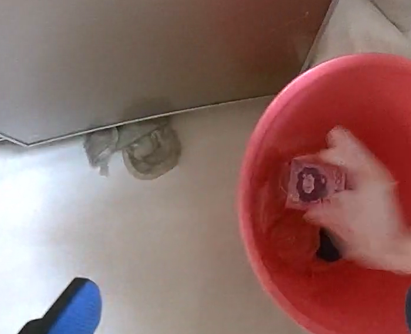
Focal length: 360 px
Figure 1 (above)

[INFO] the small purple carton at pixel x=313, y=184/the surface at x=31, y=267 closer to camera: The small purple carton at pixel x=313, y=184.
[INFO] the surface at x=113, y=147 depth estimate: 50.6 cm.
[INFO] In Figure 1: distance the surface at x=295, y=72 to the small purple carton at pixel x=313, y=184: 13.3 cm.
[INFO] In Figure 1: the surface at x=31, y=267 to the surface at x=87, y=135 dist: 22.3 cm.
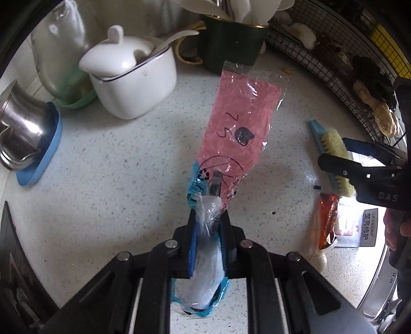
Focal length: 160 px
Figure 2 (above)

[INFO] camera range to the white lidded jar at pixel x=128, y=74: 10.8 cm.
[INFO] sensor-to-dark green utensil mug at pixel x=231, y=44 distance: 14.1 cm.
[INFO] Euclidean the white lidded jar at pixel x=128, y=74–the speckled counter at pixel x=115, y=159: 8.6 cm.
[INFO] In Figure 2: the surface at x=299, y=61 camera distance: 18.9 cm.
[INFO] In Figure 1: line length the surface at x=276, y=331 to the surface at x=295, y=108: 33.5 cm.
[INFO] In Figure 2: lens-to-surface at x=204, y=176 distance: 11.7 cm.
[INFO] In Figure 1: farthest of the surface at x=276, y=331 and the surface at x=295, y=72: The surface at x=276, y=331.
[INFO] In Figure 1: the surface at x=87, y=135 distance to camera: 51.7 cm.
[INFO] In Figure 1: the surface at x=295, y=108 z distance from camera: 26.7 cm.
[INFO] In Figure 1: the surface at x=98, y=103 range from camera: 38.3 cm.
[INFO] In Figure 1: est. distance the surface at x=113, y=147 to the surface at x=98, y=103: 13.1 cm.
